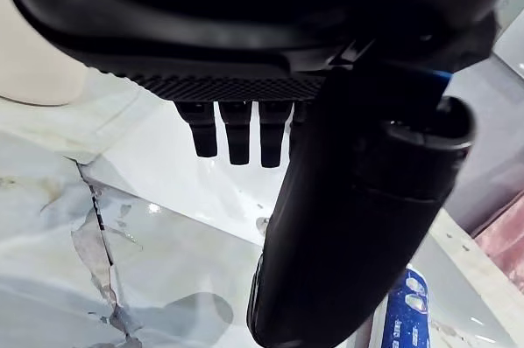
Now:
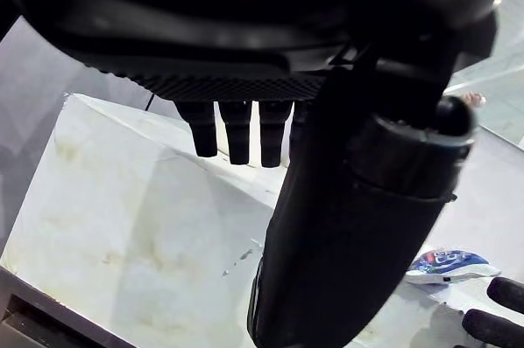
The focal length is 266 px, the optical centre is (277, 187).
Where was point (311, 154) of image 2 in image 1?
on the gripper
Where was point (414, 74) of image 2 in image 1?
on the gripper
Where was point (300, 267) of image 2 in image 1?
on the gripper
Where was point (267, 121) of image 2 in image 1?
on the gripper
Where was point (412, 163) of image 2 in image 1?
on the gripper
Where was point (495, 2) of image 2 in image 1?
on the gripper
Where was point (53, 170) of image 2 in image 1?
out of view
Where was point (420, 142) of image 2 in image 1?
on the gripper
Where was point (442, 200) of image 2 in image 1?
on the gripper
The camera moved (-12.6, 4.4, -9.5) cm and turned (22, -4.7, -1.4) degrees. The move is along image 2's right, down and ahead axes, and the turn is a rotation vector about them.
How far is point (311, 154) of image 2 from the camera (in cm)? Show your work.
Same point in image 1: it moves with the camera, so can't triangulate
Depth ≈ 4.5 cm
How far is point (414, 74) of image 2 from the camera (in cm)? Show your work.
Same point in image 1: it moves with the camera, so can't triangulate
Depth ≈ 4.4 cm
